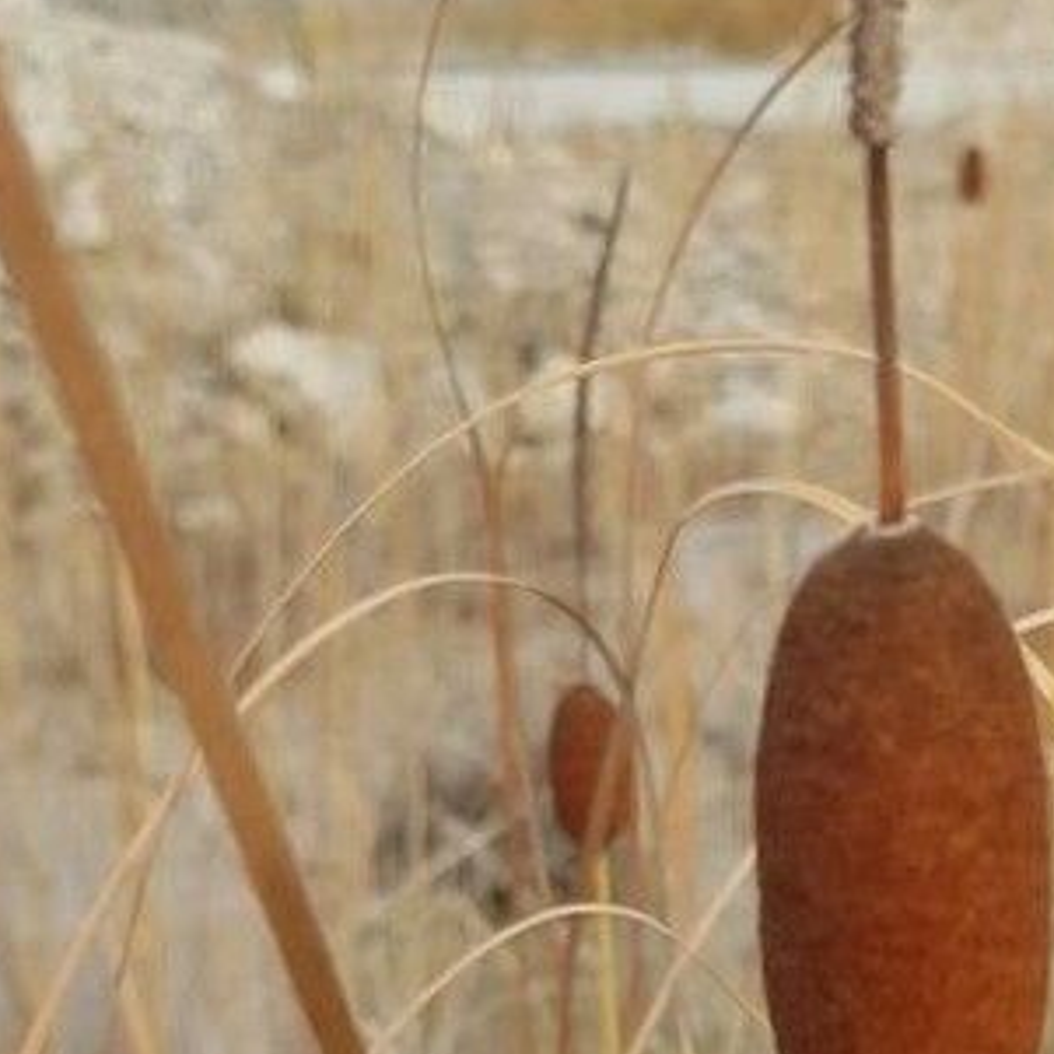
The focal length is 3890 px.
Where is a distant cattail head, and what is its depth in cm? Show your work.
Position in the image: (590, 768)
Endpoints: (583, 684), (597, 849)
Span in pixels = √((597 - 583)² + (849 - 684)²) = 166 px
True span ≈ 5.5 cm
Depth = focal length × true span / span in pixels = 3890 × 5.5 / 166 = 128.9 cm
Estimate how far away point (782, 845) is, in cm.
70.6
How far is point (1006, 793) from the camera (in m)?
0.71
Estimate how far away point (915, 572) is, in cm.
69.7
